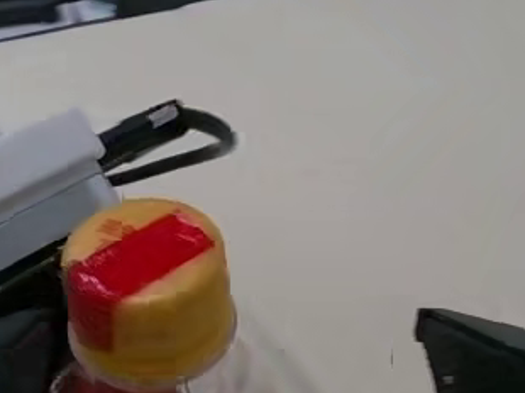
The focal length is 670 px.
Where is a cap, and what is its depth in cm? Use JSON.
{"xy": [151, 310], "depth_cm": 11.2}
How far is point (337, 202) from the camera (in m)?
0.412
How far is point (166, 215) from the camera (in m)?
0.122
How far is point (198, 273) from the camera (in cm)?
11.5
